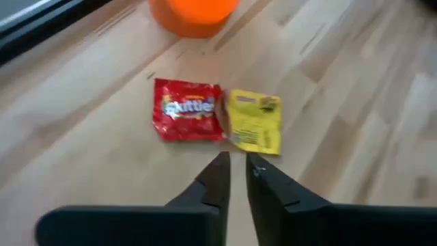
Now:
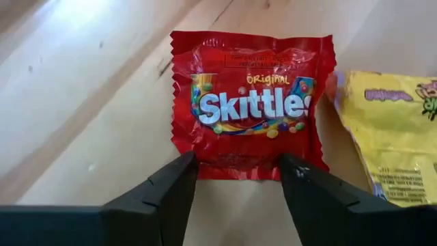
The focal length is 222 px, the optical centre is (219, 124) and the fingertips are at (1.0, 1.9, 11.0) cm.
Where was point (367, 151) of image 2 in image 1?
[236, 121]
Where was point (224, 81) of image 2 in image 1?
[176, 97]
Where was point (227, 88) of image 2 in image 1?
[178, 100]
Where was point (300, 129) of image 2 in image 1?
[210, 116]
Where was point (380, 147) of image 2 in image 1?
[242, 120]
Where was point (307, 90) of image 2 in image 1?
[211, 101]
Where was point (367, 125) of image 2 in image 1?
[237, 110]
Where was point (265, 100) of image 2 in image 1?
[194, 104]
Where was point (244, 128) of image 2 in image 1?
[186, 115]
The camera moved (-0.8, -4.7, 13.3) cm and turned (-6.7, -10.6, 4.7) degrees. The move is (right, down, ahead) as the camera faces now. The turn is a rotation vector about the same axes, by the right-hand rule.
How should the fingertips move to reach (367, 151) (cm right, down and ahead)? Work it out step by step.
Match in image 1: (236, 121)
Lens distortion: small
With the camera's turn undone = (236, 121) rotated by (6.7, 10.6, -4.7) degrees = (277, 91)
Disparity in x = 277 - 367 = -90 px
Pixels from centre = 277 - 219 = 58 px
Depth = (focal length * move right - pixels from centre * move ahead) / disparity = (222 * (-0.8) - 58 * 13.3) / (-90) = (-177.6 - 771.4) / (-90) = -949 / (-90) = 10.5 cm
Right of the camera = (x - centre x) * depth / focal length = (367 - 219) * 10.5 / 222 = 7.0 cm
Down from the camera = (y - centre y) * depth / focal length = (151 - 124) * 10.5 / 222 = 1.3 cm
Offset = (right, down, depth) - fingertips = (7.0, 1.3, 10.5) - (1.0, 1.9, 11.0) = (6.0, -0.6, -0.5) cm
If I closed now, would that point be between the fingertips? no
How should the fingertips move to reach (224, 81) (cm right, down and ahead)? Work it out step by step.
Match in image 1: (176, 97)
Lens distortion: too large to triangulate
Depth by eye ~ 10.3 cm
Right of the camera = (x - centre x) * depth / focal length = (224 - 219) * 10.3 / 222 = 0.2 cm
Down from the camera = (y - centre y) * depth / focal length = (81 - 124) * 10.3 / 222 = -2.0 cm
Offset = (right, down, depth) - fingertips = (0.2, -2.0, 10.3) - (1.0, 1.9, 11.0) = (-0.8, -3.9, -0.7) cm
If I closed now, would that point be between the fingertips? no
